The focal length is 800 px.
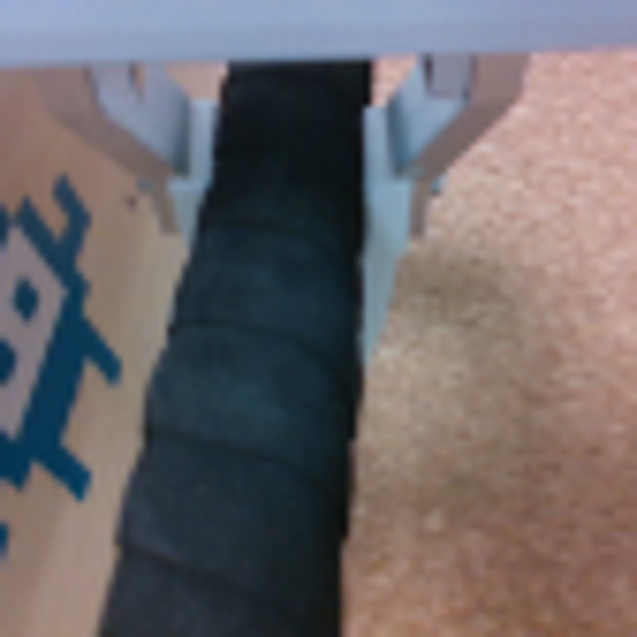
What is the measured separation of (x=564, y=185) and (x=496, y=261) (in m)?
0.043

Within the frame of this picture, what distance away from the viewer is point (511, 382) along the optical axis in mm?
275

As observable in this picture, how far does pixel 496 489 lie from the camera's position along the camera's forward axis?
0.845ft

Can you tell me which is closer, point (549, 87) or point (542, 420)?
point (542, 420)

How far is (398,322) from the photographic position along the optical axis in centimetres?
29.5

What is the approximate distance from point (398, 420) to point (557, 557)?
0.067 m

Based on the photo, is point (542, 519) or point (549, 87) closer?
point (542, 519)

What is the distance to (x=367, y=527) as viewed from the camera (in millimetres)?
260

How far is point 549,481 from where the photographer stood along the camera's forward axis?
25.6 centimetres

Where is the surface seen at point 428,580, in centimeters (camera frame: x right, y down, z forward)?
(3.2, 8.1, 24.8)

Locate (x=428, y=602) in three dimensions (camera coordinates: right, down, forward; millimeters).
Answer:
(31, 87, 245)

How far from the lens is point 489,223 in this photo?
309mm

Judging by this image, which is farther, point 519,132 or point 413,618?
point 519,132

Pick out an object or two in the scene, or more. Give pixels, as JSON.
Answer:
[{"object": "blue sticker", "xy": [56, 345]}]

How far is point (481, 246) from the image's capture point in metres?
0.304

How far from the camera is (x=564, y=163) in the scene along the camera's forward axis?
31.5 cm

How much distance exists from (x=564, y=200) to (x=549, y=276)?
0.114ft

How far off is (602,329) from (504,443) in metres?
0.055
